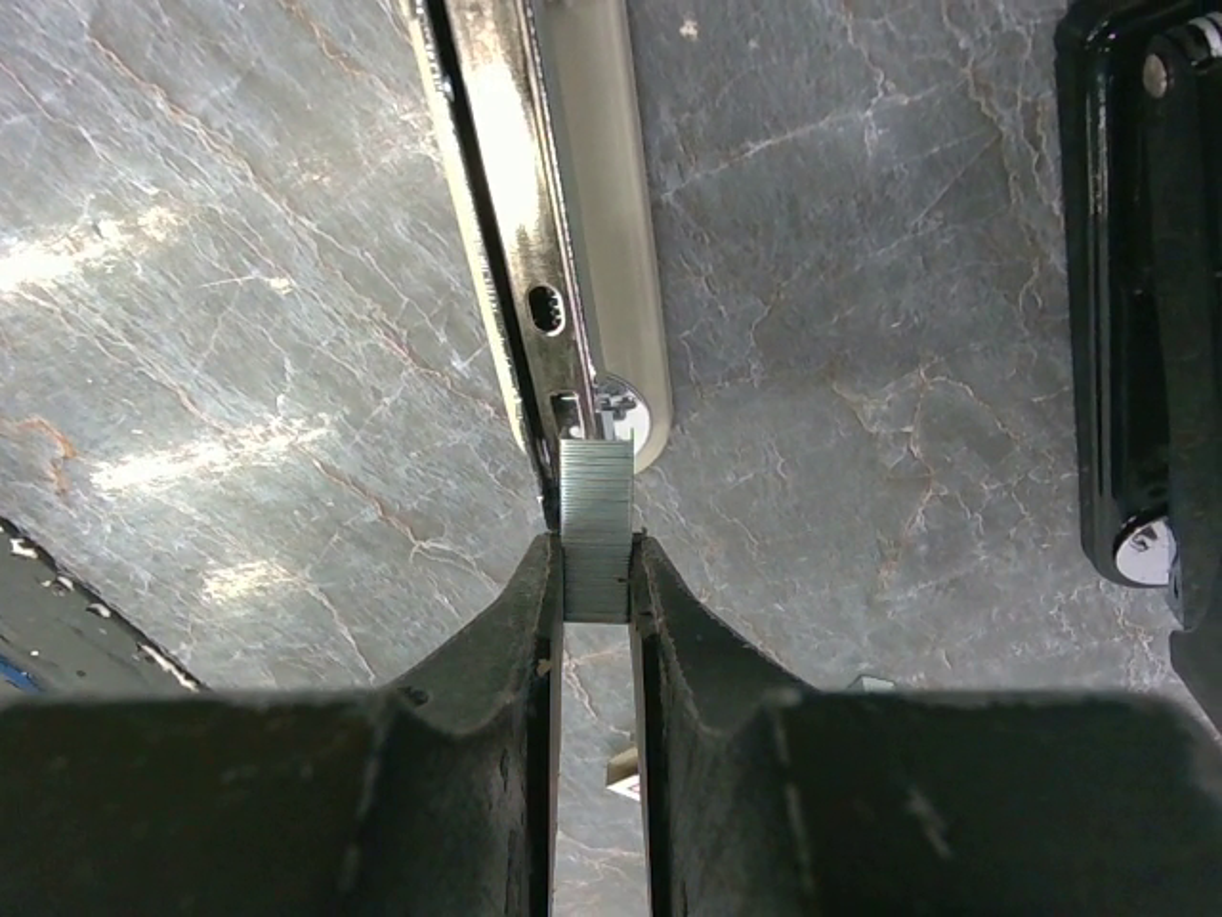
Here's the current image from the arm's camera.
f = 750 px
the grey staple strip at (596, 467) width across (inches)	0.5
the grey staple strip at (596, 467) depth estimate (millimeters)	131
